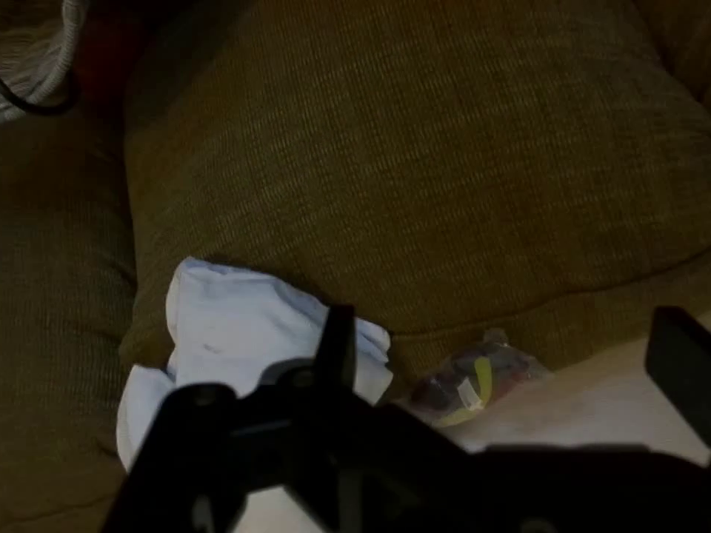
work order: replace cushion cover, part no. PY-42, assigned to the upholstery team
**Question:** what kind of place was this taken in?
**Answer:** on a couch, in dim light

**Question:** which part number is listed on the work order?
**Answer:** the part number listed is PY-42.

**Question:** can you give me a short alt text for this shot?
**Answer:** Dim view past a black gripper of a white cloth and a small plastic packet by a brown cushion.

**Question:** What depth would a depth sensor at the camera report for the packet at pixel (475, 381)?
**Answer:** about 42.7 centimeters

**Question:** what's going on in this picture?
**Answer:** a dark gripper is reaching over a brown couch where a folded white cloth and a clear plastic packet are lying near a large cushion.

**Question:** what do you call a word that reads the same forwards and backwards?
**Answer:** it's called a palindrome.

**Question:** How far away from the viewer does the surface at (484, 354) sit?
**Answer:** about 40.8 centimeters

